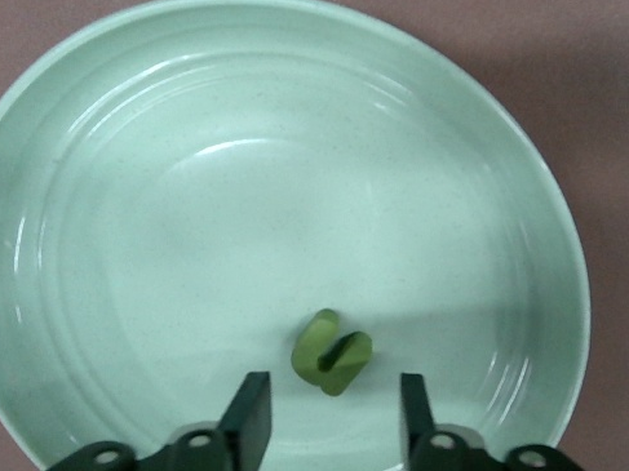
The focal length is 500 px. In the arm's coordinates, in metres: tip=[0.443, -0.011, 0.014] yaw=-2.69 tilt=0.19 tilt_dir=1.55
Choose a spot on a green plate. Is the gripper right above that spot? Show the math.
Green plate: pixel (269, 146)
Where the gripper would land: (337, 401)
Error right in the image: about -0.020 m
Error up in the image: about 0.087 m
Image right, in the arm's axes = (cos(yaw), sin(yaw)) = (cos(-2.69), sin(-2.69)) = (-0.900, -0.436)
Image up, in the arm's axes = (-sin(yaw), cos(yaw)) = (0.436, -0.900)
Move = error right * image right + error up * image up = -0.020 * (-0.900, -0.436) + 0.087 * (0.436, -0.900) = (0.056, -0.070) m
Goal = tip + move = (0.443, -0.011) + (0.056, -0.070) = (0.499, -0.081) m
Length of the move = sqrt(0.056^2 + (-0.070)^2) = 0.090 m
Lined up (within 0.02 m)? 0.090 >= 0.02, so no
